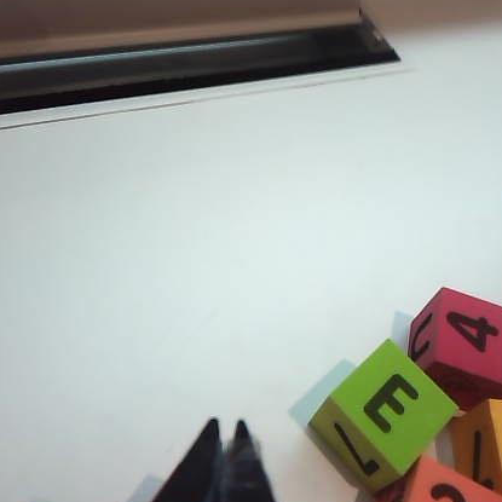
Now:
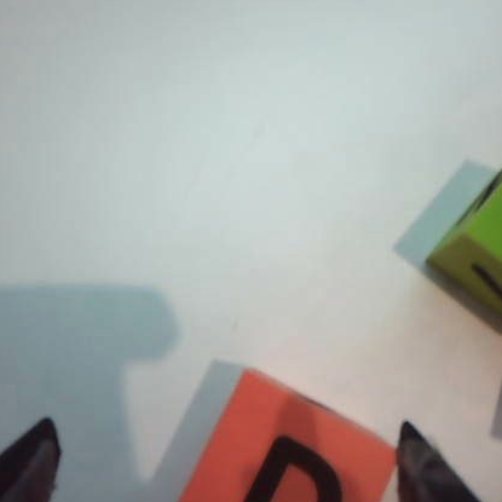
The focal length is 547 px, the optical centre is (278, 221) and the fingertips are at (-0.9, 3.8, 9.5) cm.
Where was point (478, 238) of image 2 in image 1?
[336, 401]
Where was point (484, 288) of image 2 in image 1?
[341, 444]
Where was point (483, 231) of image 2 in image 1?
[340, 397]
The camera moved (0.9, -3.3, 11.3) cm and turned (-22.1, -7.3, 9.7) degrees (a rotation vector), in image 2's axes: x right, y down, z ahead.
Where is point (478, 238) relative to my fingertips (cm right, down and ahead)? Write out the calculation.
In image 1: (336, 401)
Lens distortion: small
Corrected for the turn = (336, 401) rotated by (22.1, 7.3, -9.7) degrees = (415, 168)
Parallax in y = 168 - 238 = -70 px
Pixels from centre = 168 - 221 = -53 px
Depth = (focal length * move down - pixels from centre * move ahead) / parallax = (547 * (-3.3) - (-53) * 11.3) / (-70) = (-1805.1 - (-598.9)) / (-70) = -1206.2 / (-70) = 17.2 cm
Right of the camera = (x - centre x) * depth / focal length = (478 - 278) * 17.2 / 547 = 6.3 cm
Down from the camera = (y - centre y) * depth / focal length = (238 - 221) * 17.2 / 547 = 0.5 cm
From the fingertips = (right, down, depth) - fingertips = (6.3, 0.5, 17.2) - (-0.9, 3.8, 9.5) = (7.2, -3.3, 7.7) cm
Between the fingers? no
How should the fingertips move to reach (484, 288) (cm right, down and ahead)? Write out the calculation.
In image 1: (341, 444)
Lens distortion: small
Corrected for the turn = (341, 444) rotated by (22.1, 7.3, -9.7) degrees = (424, 206)
Parallax in y = 206 - 288 = -82 px
Pixels from centre = 206 - 221 = -15 px
Depth = (focal length * move down - pixels from centre * move ahead) / parallax = (547 * (-3.3) - (-15) * 11.3) / (-82) = (-1805.1 - (-169.5)) / (-82) = -1635.6 / (-82) = 19.9 cm
Right of the camera = (x - centre x) * depth / focal length = (484 - 278) * 19.9 / 547 = 7.5 cm
Down from the camera = (y - centre y) * depth / focal length = (288 - 221) * 19.9 / 547 = 2.4 cm
From the fingertips = (right, down, depth) - fingertips = (7.5, 2.4, 19.9) - (-0.9, 3.8, 9.5) = (8.4, -1.4, 10.4) cm
Between the fingers? no
